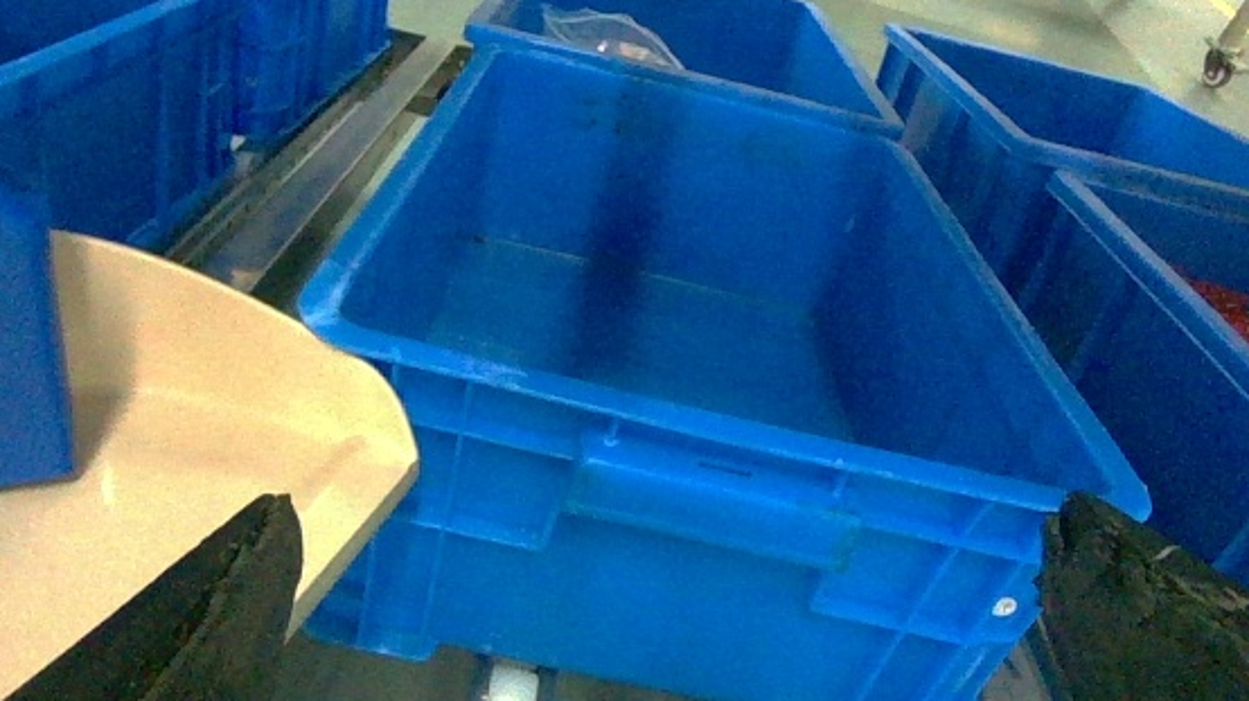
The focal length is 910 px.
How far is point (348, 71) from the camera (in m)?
0.95
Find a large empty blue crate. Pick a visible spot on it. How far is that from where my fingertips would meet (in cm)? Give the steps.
Where the fingertips would meet: pixel (657, 529), depth: about 10.1 cm
Large empty blue crate: pixel (720, 327), depth: about 70.3 cm
Forward = object depth - fingertip depth = 70.3 - 10.1 = 60.2 cm
Right of the fingertips: about 10.3 cm
Down from the fingertips: about -2.1 cm
Total distance = sqrt(forward^2 + right^2 + down^2) = sqrt(60.2^2 + 10.3^2 + (-2.1)^2) = 61.1 cm
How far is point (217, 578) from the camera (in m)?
0.08
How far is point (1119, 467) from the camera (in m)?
0.34
